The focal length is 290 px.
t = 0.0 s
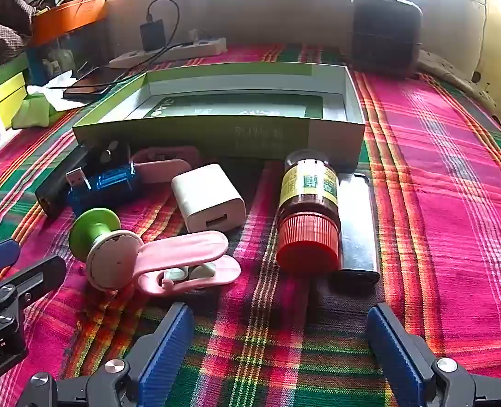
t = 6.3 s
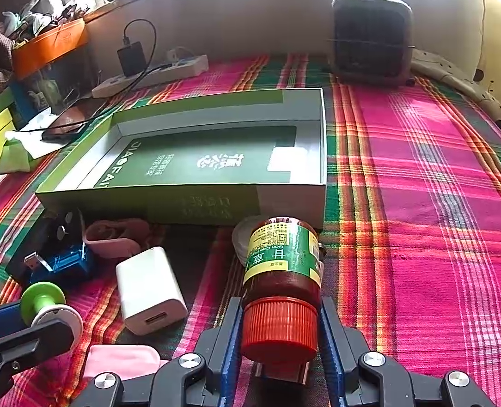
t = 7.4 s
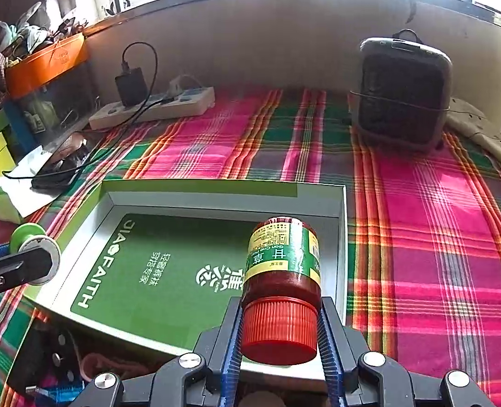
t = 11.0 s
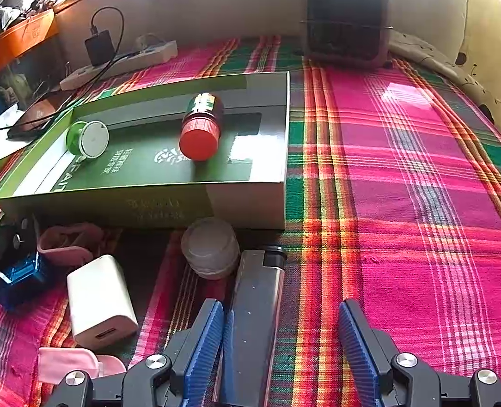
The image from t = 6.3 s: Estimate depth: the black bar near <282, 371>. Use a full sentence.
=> Seen from the camera, the black bar near <282, 371> lies at a depth of 104 mm.
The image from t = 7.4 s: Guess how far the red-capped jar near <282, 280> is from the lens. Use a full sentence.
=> The depth of the red-capped jar near <282, 280> is 98 mm.
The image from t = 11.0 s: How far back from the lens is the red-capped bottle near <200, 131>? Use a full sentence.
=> The distance between the lens and the red-capped bottle near <200, 131> is 189 mm.
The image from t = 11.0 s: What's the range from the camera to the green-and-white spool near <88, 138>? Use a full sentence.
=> The camera sees the green-and-white spool near <88, 138> at a depth of 229 mm.
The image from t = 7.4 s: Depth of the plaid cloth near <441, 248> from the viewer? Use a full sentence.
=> The z-distance from the camera to the plaid cloth near <441, 248> is 200 mm.
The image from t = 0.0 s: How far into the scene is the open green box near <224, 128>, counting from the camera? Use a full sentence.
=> The depth of the open green box near <224, 128> is 196 mm.
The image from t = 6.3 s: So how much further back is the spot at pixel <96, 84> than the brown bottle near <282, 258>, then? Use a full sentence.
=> The depth of the spot at pixel <96, 84> minus the depth of the brown bottle near <282, 258> comes out to 572 mm.
